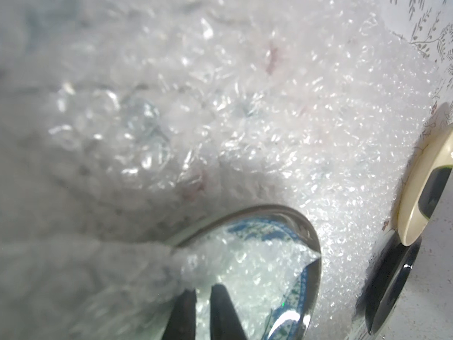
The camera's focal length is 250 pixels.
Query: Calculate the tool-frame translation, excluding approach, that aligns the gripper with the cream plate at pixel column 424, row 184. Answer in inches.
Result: 9.2 inches to the right and 2.4 inches down
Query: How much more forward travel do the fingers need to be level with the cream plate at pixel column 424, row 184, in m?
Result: approx. 0.167 meters
